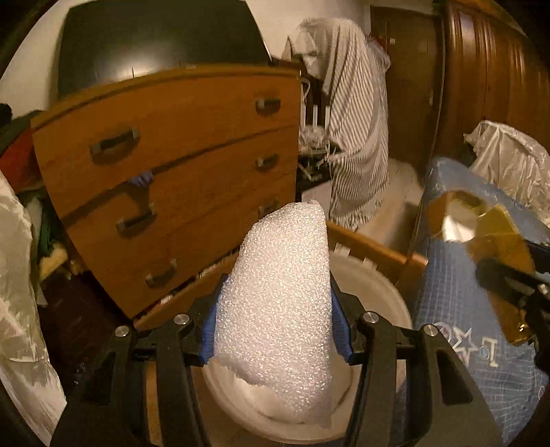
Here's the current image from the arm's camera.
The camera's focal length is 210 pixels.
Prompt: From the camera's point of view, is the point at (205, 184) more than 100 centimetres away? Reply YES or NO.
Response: NO

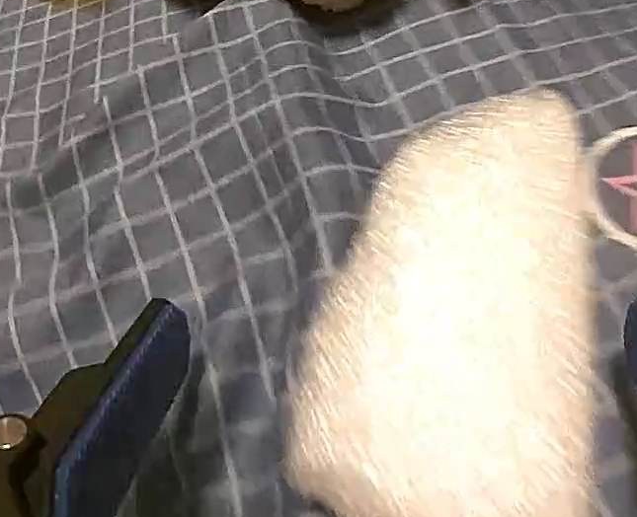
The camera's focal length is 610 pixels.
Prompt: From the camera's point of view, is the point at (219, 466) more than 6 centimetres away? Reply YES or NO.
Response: YES

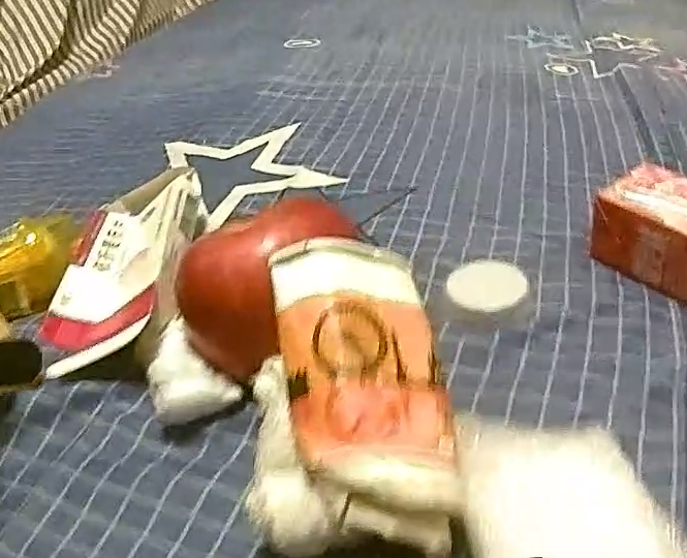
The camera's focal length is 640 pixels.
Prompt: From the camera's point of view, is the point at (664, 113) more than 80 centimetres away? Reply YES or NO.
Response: NO

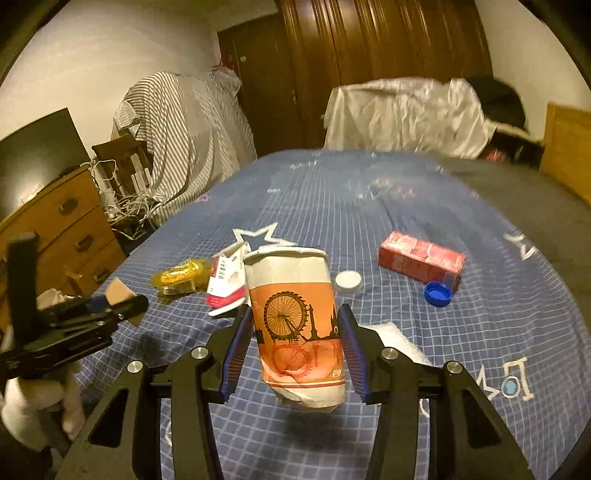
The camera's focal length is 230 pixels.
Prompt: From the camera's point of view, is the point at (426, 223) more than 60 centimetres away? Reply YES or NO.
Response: NO

